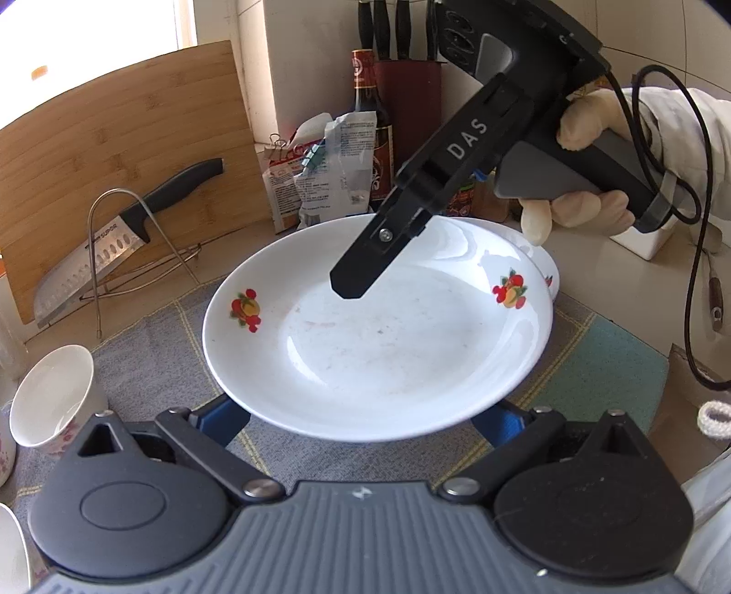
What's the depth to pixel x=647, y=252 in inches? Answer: around 14.2 inches
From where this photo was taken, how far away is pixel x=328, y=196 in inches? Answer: around 17.0 inches
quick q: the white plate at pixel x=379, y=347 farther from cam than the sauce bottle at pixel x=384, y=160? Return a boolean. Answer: false
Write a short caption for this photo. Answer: A gripper reaches out over a kitchen counter while a gloved hand holds a black device above the dishes.
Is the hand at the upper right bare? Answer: No, it is wearing a pale glove.
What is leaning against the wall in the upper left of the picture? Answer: It is a large wooden cutting board.
